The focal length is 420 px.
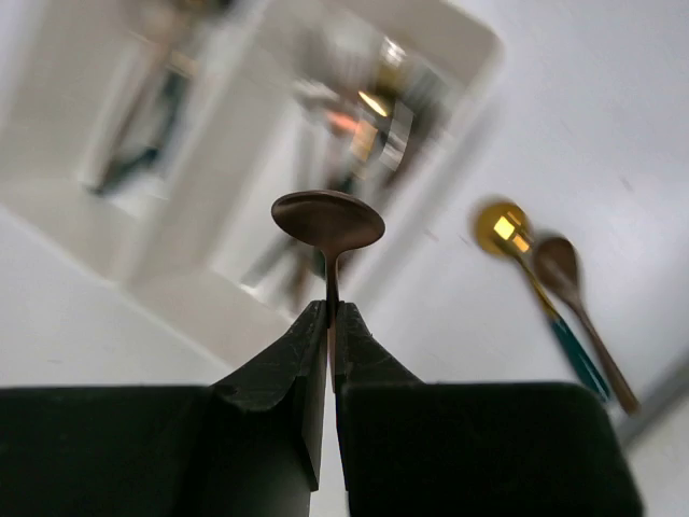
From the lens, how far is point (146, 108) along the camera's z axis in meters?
0.34

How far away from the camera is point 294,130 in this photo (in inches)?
12.90

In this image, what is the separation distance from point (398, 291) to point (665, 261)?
0.20 meters

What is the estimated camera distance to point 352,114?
0.32 metres

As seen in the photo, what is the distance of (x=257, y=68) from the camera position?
0.29m

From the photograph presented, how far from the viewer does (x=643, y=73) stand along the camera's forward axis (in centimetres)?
28.2

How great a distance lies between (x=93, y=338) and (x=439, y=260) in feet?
1.14

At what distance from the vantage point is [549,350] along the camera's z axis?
0.33 metres

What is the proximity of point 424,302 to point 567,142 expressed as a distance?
0.16 meters

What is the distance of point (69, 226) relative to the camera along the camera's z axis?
32.3 cm

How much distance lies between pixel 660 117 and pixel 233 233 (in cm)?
32.8

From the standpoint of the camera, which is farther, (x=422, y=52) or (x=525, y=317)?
(x=525, y=317)

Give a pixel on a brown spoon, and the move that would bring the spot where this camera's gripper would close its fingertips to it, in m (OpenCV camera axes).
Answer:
[560,265], offset (0.164, -0.016, 0.162)

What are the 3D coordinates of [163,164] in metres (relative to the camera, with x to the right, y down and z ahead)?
(-0.158, -0.086, 0.358)

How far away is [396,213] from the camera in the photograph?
0.33m

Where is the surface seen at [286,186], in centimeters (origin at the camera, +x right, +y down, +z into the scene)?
(-4.9, -6.2, 33.9)

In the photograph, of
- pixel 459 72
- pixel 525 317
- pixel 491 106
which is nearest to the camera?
pixel 459 72

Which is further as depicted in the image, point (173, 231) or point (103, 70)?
point (103, 70)

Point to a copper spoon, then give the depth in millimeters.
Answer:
[327, 219], 149 millimeters
